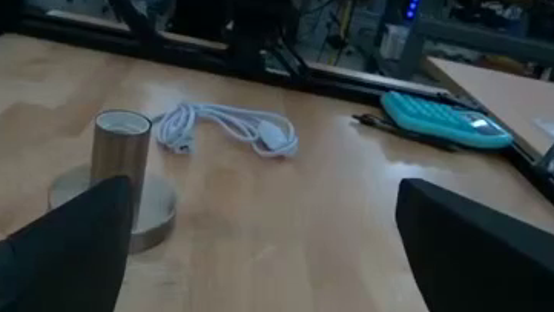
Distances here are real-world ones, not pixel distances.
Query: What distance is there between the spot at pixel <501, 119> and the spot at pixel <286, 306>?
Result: 66.5 cm
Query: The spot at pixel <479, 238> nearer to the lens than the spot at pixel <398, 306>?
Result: yes
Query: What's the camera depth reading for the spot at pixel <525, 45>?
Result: 259.2 cm
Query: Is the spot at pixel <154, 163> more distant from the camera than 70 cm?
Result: no
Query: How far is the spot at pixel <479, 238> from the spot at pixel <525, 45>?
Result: 283.1 cm
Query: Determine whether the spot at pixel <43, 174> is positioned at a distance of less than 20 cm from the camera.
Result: no
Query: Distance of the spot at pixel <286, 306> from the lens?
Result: 34.5 cm
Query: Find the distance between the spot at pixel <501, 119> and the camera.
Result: 87.8 cm
